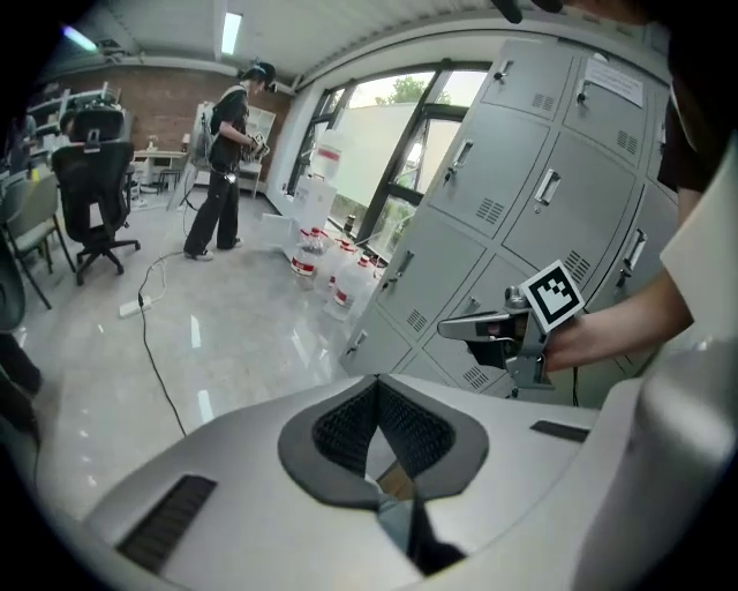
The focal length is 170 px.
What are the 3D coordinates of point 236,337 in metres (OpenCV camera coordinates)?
(-0.763, 0.241, 0.828)

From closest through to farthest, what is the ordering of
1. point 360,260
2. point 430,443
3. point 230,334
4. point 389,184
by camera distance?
point 430,443 → point 230,334 → point 360,260 → point 389,184

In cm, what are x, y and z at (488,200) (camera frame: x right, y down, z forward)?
(36.8, -30.1, 45.2)

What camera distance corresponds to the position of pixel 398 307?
2.355ft

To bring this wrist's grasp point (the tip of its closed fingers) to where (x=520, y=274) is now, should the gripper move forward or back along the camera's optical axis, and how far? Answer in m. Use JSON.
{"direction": "forward", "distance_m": 0.307}

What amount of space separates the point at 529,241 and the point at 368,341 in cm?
76.2

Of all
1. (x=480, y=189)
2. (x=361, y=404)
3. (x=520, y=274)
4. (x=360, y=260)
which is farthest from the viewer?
(x=360, y=260)

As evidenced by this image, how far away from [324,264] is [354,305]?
0.430 meters

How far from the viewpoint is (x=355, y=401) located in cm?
8.1

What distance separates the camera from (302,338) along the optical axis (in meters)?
1.050

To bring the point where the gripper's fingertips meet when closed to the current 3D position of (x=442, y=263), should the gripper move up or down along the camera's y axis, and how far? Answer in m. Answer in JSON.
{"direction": "up", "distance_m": 0.163}

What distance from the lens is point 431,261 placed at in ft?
1.984

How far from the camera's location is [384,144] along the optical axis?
1464 millimetres

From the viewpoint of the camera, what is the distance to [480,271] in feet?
1.630

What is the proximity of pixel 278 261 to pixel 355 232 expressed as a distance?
2.828ft

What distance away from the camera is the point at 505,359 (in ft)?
0.682

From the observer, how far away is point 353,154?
1.749 metres

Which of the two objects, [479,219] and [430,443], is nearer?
[430,443]

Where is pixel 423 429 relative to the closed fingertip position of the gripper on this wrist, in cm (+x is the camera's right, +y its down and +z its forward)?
(1.6, 1.0, -4.2)

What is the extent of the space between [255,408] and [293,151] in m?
3.688

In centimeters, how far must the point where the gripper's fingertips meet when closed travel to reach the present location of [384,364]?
73.8

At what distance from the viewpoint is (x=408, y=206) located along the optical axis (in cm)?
143.1

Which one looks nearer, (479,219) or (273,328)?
(479,219)

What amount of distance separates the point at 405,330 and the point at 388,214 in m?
1.265

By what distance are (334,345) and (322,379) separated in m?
0.265

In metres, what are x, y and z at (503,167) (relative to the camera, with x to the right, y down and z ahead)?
(0.416, -0.403, 0.400)

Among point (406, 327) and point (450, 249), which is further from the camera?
point (406, 327)
